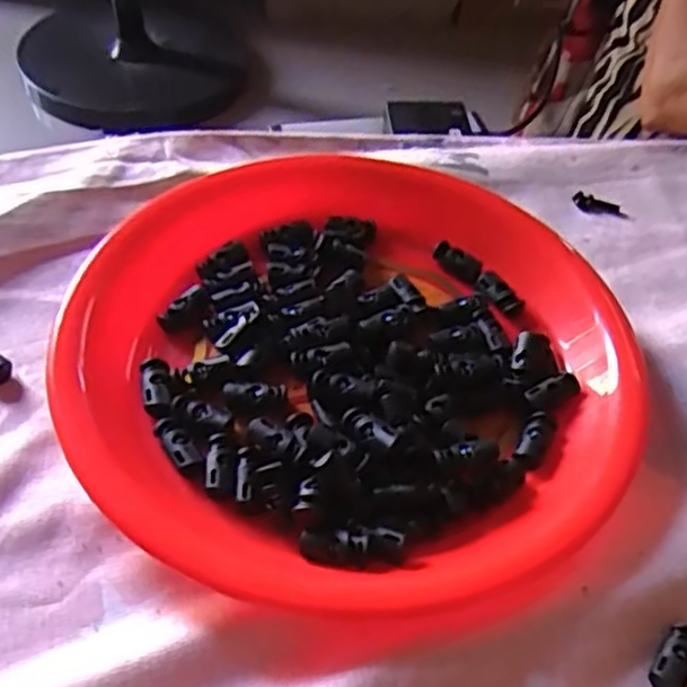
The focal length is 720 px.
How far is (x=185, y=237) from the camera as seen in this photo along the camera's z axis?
37.6 cm

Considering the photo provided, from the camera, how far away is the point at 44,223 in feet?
1.26

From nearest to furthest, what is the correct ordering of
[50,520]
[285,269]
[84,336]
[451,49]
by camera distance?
[50,520]
[84,336]
[285,269]
[451,49]

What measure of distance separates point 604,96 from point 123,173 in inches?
20.95

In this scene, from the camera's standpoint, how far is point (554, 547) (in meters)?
0.26

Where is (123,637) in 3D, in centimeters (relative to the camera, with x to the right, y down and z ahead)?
(-8.1, 10.9, 25.7)

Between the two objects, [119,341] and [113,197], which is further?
[113,197]

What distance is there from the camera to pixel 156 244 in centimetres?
36.9

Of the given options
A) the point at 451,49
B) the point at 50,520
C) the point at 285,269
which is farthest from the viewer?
the point at 451,49

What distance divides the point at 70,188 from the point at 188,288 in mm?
97

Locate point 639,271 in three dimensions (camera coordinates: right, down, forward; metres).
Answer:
(0.168, -0.039, 0.412)

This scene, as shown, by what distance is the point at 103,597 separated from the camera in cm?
26.8

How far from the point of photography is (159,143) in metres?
0.43

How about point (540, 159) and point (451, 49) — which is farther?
point (451, 49)

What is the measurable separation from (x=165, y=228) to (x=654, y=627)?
289 mm

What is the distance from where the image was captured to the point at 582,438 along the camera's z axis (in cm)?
32.1

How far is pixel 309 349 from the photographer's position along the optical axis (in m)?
0.33

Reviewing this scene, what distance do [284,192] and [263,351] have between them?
106 mm

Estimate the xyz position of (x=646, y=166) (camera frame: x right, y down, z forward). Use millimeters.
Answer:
(194, -110, 473)

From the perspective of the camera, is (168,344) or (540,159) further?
(540,159)

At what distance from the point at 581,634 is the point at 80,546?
0.20 m

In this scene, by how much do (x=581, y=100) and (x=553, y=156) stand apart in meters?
0.41

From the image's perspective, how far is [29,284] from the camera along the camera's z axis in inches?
14.47
